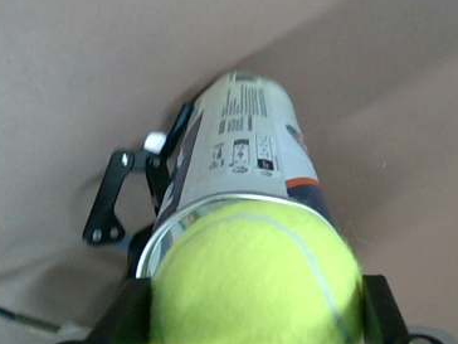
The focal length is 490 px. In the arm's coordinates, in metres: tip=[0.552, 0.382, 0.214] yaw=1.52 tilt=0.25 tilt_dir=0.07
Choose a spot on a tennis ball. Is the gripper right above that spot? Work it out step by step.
Tennis ball: at (256, 310)
Spot straight below the gripper: (257, 294)
Error right in the picture ≈ 0.001 m
Error up in the picture ≈ 0.021 m, after correcting for the viewing angle (in raw pixels, the point is below the landing spot)
Picture right, in the arm's axes = (cos(yaw), sin(yaw)) = (cos(1.52), sin(1.52)) = (0.051, 0.999)
Picture up, in the arm's axes = (-sin(yaw), cos(yaw)) = (-0.999, 0.051)
Move = error right * picture right + error up * picture up = 0.001 * (0.051, 0.999) + 0.021 * (-0.999, 0.051) = (-0.021, 0.002) m
New position = tip + move = (0.552, 0.382) + (-0.021, 0.002) = (0.531, 0.384) m
Distance to move = sqrt((-0.021)^2 + 0.002^2) = 0.021 m
Lined up (within 0.02 m)? 0.021 >= 0.02, so no
